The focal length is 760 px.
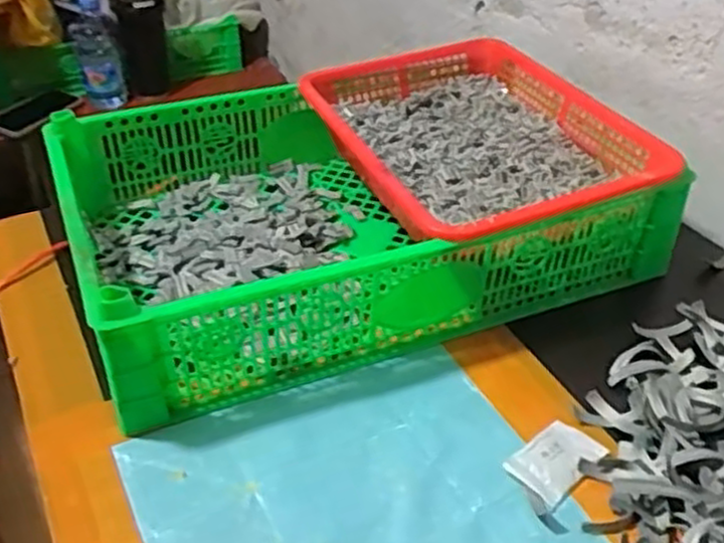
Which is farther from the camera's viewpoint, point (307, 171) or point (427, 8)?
point (427, 8)

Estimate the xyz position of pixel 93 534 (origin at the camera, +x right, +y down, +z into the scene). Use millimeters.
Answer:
(-158, 155, 446)

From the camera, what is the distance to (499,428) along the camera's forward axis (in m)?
0.513

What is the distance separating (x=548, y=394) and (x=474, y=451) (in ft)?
0.262

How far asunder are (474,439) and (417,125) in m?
0.349

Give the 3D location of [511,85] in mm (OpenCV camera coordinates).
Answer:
(151, -187, 766)

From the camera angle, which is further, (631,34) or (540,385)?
(631,34)

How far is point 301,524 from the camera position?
455mm

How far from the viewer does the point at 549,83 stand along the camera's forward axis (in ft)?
2.388

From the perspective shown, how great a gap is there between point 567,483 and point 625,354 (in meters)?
0.132

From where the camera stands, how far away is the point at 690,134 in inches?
28.05

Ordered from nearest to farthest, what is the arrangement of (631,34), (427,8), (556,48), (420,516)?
(420,516) < (631,34) < (556,48) < (427,8)

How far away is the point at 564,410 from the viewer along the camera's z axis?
20.96 inches

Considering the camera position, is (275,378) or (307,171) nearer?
(275,378)

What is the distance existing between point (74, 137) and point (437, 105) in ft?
1.127

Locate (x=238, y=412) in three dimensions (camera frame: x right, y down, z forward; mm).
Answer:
(-85, 98, 524)

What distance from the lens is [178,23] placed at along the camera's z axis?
4.886 ft

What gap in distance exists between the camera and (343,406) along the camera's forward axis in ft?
1.733

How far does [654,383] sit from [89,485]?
1.276 feet

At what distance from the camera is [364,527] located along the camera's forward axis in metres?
0.455

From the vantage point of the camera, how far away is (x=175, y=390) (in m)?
0.509

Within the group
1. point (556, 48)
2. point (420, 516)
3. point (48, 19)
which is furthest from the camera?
point (48, 19)

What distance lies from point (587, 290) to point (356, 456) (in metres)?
0.263
